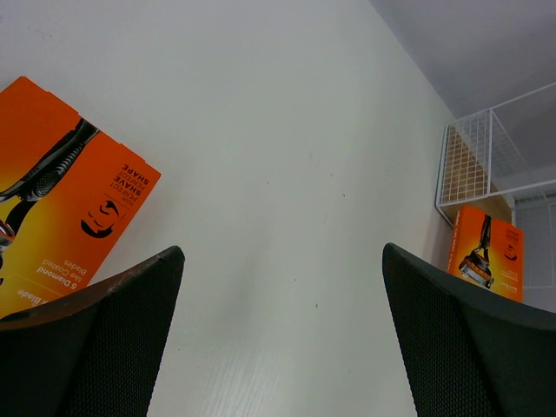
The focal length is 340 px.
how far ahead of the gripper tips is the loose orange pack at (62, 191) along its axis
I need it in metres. Roughly 0.058 m.
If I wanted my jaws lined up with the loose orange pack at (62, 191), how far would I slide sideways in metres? Close to 0.132 m to the left.
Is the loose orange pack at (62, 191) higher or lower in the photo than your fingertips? In the photo, the loose orange pack at (62, 191) appears higher than the fingertips.
